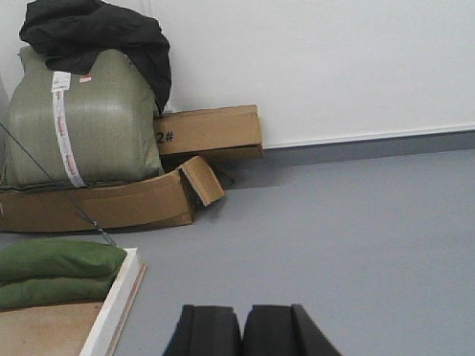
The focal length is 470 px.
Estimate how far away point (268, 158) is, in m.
2.483
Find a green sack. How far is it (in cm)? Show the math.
Pixel: (64, 257)
Edge pixels: (50, 239), (51, 276)
Size in pixels = sqrt((51 - 50)^2 + (276 - 239)^2) = 37 px
Actual size: about 13.1 cm
Distance from the camera = focal length * actual size / size in pixels = 470 * 13.1 / 37 = 166.4 cm
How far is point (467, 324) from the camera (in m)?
1.355
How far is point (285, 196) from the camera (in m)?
2.201
